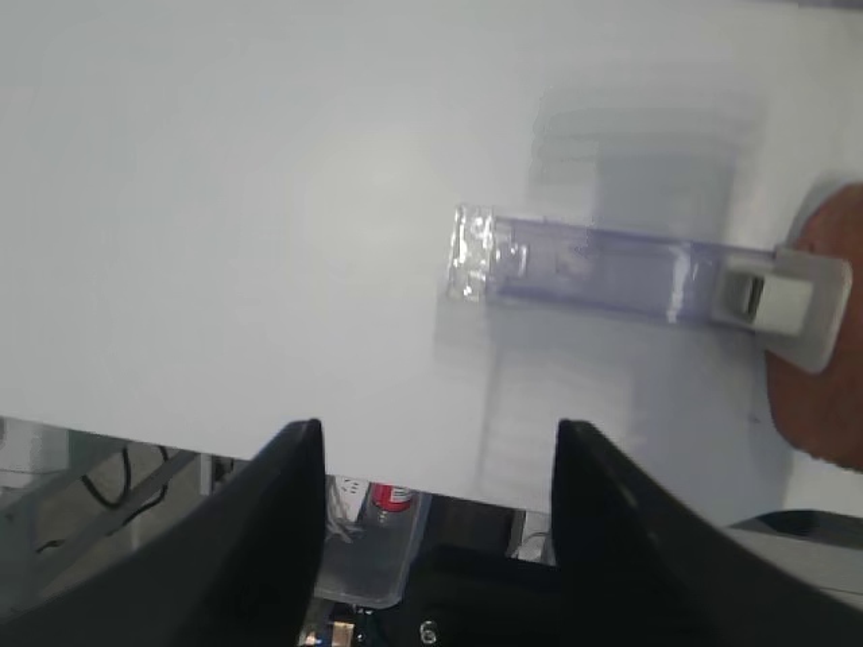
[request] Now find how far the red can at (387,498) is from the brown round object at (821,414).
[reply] ~7.2 in
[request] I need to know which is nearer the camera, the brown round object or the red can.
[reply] the brown round object
